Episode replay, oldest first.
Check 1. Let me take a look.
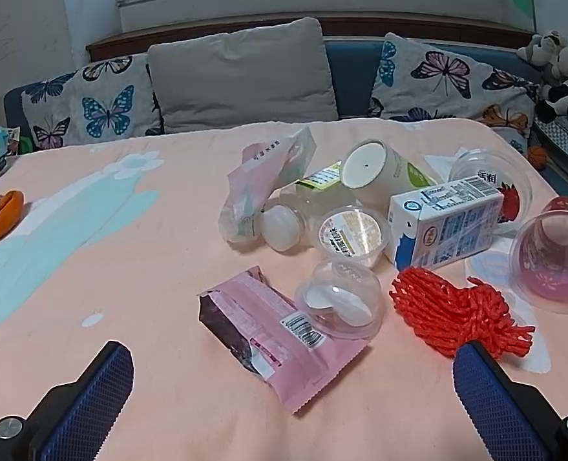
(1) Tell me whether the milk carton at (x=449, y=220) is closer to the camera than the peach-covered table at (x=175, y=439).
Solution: no
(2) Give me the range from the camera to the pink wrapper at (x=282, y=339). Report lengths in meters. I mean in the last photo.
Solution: 0.26 metres
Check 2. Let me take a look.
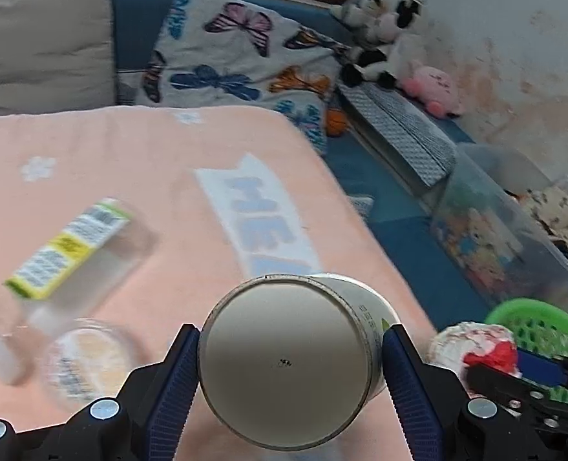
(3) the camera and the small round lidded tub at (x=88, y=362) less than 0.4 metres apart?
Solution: yes
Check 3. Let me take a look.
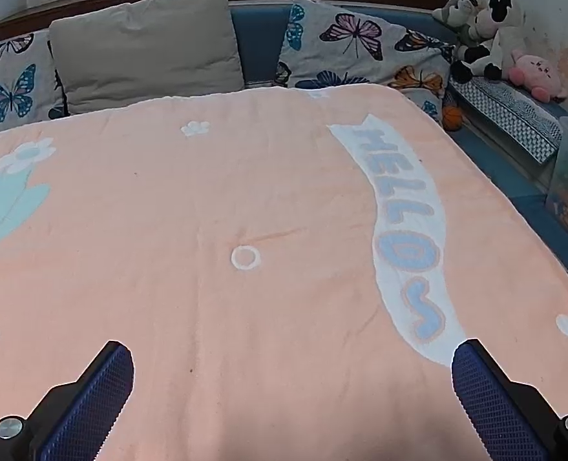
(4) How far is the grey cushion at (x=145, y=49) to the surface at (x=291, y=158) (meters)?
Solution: 0.88 metres
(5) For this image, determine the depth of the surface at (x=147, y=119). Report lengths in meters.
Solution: 0.55 metres
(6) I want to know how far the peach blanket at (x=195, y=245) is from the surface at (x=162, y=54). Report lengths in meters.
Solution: 0.96 metres
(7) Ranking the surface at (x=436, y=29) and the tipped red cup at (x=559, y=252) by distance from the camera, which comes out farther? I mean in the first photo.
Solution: the surface at (x=436, y=29)
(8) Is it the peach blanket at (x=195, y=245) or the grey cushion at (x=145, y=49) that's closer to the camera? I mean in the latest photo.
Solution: the peach blanket
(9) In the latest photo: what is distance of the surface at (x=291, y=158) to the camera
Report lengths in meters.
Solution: 0.46 metres
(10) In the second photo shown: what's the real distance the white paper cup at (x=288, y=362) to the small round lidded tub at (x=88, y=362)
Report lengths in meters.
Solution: 0.18 metres
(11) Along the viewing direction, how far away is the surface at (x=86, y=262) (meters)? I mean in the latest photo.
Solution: 0.33 metres
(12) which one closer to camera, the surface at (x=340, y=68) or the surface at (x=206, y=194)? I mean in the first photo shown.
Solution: the surface at (x=206, y=194)
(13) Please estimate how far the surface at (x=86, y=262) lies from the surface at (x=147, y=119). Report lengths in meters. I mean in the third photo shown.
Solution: 0.30 metres
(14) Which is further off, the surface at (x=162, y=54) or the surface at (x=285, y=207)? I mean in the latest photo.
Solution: the surface at (x=162, y=54)
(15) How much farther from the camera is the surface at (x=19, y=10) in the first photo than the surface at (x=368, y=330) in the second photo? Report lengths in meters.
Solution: 1.14 metres
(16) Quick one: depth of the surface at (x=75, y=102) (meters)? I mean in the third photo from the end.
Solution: 1.23 metres
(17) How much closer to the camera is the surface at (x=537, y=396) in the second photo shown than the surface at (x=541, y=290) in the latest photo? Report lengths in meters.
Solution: 0.13 metres
